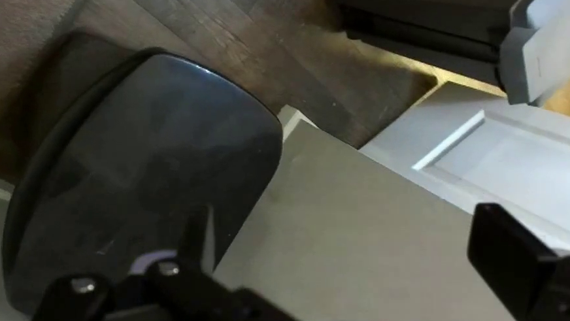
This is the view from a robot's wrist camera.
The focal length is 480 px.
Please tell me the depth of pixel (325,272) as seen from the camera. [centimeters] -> 92.2 cm
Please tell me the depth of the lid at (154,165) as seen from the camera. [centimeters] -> 55.6 cm
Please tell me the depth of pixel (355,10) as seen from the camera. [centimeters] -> 115.5 cm
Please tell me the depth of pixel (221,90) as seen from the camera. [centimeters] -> 58.2 cm
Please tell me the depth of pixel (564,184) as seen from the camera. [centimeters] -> 109.4 cm
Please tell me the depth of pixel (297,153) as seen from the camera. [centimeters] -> 112.2 cm
